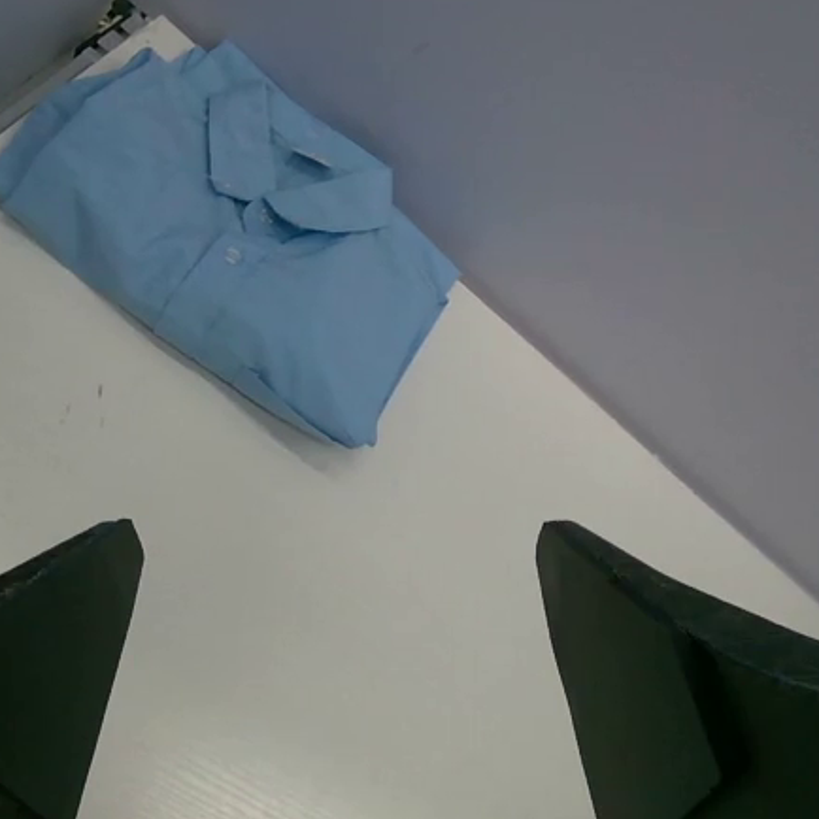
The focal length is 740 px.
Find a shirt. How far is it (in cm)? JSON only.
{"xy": [199, 199], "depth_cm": 49.0}
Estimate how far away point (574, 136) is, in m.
0.511
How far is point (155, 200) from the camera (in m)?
0.462
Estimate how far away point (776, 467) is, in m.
0.666
